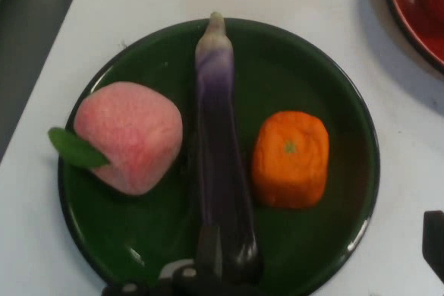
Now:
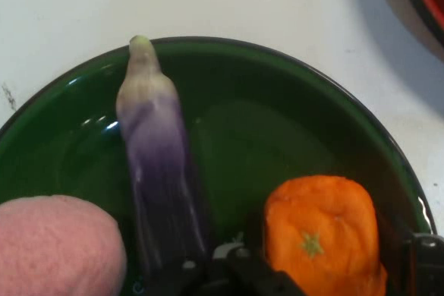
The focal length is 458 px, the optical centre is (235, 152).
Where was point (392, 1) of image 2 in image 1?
[374, 19]
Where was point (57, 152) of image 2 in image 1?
[151, 78]
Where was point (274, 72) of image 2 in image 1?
[295, 46]
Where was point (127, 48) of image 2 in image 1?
[207, 19]
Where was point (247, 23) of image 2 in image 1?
[280, 20]
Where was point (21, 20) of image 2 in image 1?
[134, 1]
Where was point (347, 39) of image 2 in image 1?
[343, 37]
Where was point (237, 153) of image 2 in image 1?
[265, 96]
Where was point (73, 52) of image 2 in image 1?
[165, 24]
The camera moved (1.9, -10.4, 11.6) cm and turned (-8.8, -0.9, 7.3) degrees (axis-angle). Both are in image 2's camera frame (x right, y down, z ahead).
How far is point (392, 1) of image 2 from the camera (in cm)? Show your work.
Same point in image 1: (374, 19)
Lens distortion: small
Without the rotation = (374, 19) rotated by (8.8, 0.9, -7.3) degrees = (367, -81)
Parallax in y = -81 - 1 = -82 px
Pixels from centre = -81 - 152 = -233 px
Depth = (focal length × move down - pixels from centre × move ahead) / parallax = (458 × (-10.4) - (-233) × 11.6) / (-82) = (-4763.2 - (-2702.8)) / (-82) = -2060.4 / (-82) = 25.1 cm
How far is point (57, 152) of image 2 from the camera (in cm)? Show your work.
Same point in image 1: (151, 78)
Lens distortion: small
Without the rotation = (151, 78) rotated by (8.8, 0.9, -7.3) degrees = (142, 15)
Parallax in y = 15 - 152 = -137 px
Pixels from centre = 15 - 152 = -137 px
Depth = (focal length × move down - pixels from centre × move ahead) / parallax = (458 × (-10.4) - (-137) × 11.6) / (-137) = (-4763.2 - (-1589.2)) / (-137) = -3174 / (-137) = 23.2 cm
